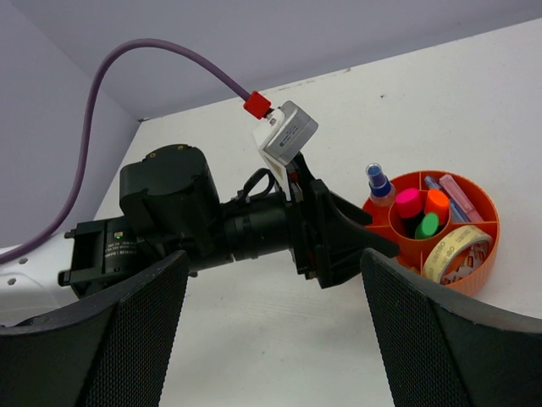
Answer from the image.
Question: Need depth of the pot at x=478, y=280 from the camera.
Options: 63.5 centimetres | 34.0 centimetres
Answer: 34.0 centimetres

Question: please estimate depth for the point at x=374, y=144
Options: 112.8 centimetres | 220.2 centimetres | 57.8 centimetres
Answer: 57.8 centimetres

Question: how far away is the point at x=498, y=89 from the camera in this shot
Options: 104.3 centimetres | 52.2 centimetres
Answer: 52.2 centimetres

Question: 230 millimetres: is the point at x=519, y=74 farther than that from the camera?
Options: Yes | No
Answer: Yes

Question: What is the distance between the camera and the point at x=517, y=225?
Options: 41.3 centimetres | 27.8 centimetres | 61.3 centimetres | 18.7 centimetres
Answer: 41.3 centimetres

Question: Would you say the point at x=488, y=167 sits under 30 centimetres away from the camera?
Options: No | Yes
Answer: No

